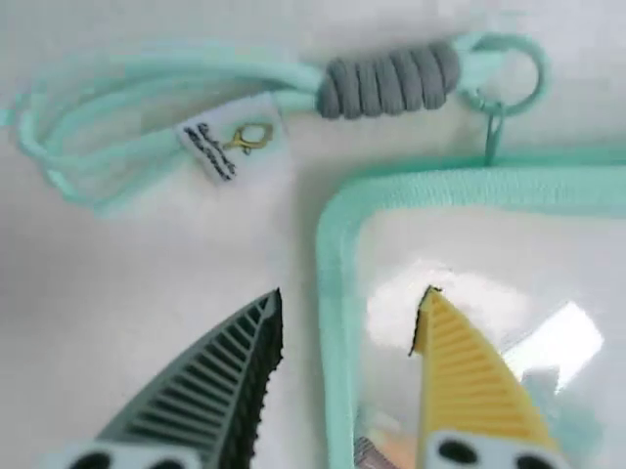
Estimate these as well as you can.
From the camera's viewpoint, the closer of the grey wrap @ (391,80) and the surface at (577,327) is the grey wrap @ (391,80).
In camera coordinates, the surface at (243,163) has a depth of 14.7 cm.
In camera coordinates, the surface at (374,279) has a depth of 16.4 cm.
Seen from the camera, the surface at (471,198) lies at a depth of 15.0 cm.
